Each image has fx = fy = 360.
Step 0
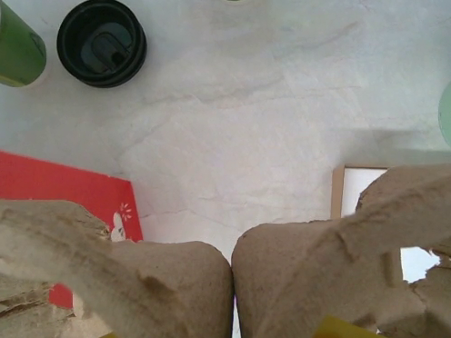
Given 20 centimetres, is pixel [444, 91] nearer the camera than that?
No.
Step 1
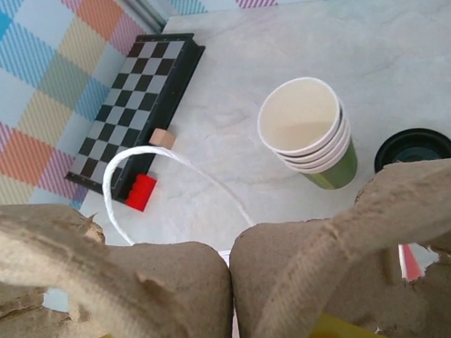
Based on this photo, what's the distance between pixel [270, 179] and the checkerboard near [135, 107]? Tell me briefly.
Around 33.4 centimetres.
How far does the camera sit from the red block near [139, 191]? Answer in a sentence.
The depth is 65.0 centimetres.
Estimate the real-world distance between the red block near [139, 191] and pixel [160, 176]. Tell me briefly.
Approximately 4.6 centimetres.
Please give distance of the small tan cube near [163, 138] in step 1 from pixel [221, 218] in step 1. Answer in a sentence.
They're about 19.8 centimetres apart.
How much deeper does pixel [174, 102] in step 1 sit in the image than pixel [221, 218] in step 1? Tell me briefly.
14.9 centimetres, approximately.
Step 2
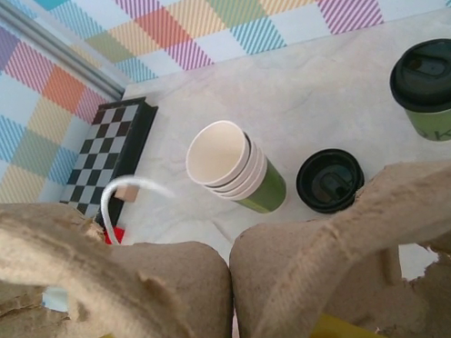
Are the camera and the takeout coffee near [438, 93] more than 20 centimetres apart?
Yes.
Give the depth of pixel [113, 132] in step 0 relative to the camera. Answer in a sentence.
The camera is 39.5 centimetres from pixel [113, 132] in step 0.
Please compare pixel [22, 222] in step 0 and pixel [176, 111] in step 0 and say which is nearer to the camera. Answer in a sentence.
Pixel [22, 222] in step 0 is closer.
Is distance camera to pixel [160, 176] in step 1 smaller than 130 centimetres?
Yes.
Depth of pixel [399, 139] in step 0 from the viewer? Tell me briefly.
Depth: 36.0 centimetres.
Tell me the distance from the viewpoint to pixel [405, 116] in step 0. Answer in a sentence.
I'd say 36.1 centimetres.
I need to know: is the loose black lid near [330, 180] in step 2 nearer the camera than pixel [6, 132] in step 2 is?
Yes.
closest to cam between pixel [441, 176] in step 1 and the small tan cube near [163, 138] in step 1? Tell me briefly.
Pixel [441, 176] in step 1.
